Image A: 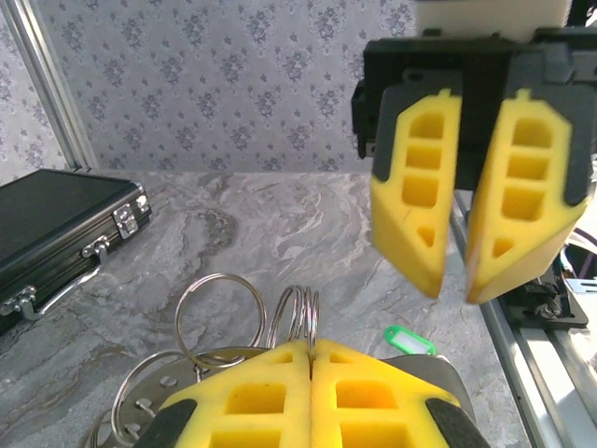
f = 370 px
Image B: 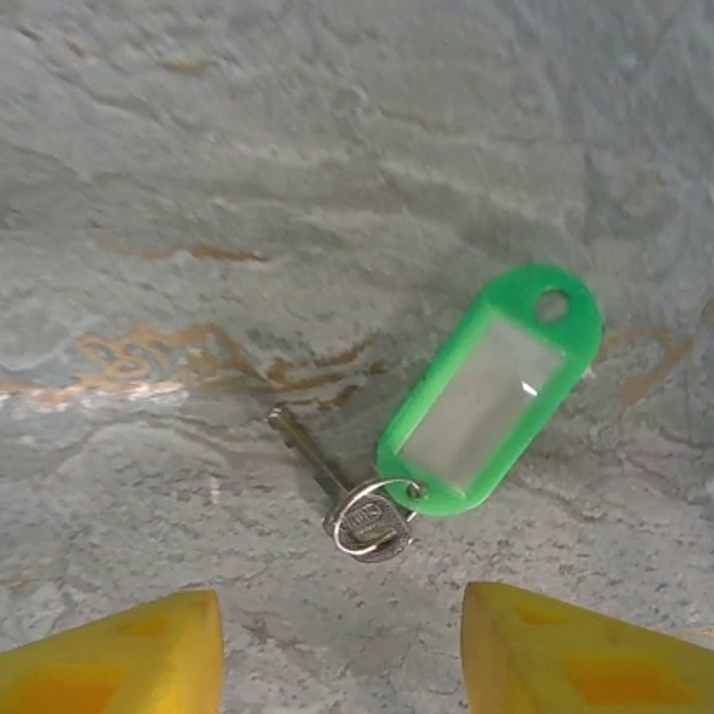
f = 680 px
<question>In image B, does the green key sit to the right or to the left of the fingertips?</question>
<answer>Right</answer>
